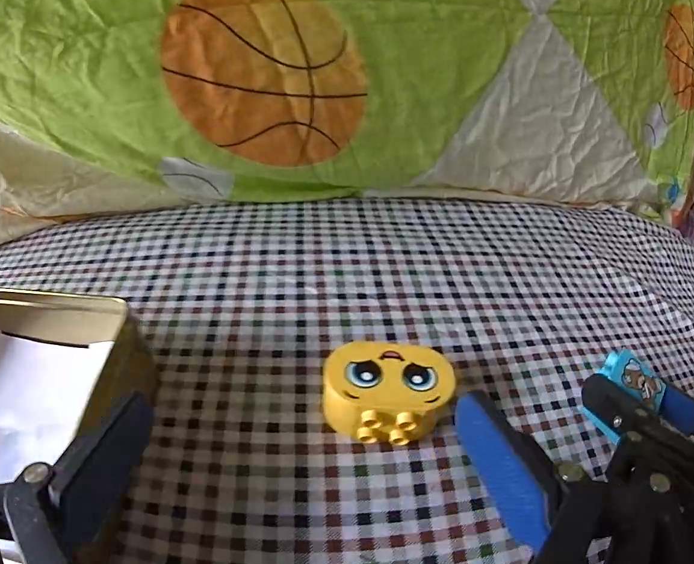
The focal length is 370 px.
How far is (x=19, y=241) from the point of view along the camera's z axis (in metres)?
0.273

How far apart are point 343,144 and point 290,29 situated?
104mm

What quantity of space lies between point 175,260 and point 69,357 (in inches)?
4.50

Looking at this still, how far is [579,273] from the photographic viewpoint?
29.1cm

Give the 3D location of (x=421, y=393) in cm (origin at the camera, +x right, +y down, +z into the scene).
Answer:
(3.4, 5.0, 15.9)

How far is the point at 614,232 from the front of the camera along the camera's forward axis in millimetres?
353

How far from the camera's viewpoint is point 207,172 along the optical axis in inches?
11.28

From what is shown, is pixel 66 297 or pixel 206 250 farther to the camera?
pixel 206 250

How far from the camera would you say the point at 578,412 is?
0.184 metres

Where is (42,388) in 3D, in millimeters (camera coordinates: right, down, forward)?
(-178, 64, 156)

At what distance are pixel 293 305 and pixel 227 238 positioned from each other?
94 mm

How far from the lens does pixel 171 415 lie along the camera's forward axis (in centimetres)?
16.8

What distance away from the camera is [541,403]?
0.190m

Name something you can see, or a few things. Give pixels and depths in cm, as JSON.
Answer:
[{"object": "gold tin", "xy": [30, 302], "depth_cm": 16.3}, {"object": "yellow block", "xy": [389, 392], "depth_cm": 15.8}]

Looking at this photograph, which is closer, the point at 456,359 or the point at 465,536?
the point at 465,536

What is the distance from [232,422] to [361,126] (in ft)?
0.768

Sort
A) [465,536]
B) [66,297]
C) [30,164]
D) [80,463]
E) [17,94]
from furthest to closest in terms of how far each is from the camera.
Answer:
[30,164] > [17,94] > [66,297] > [465,536] > [80,463]

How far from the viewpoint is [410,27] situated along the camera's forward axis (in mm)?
230
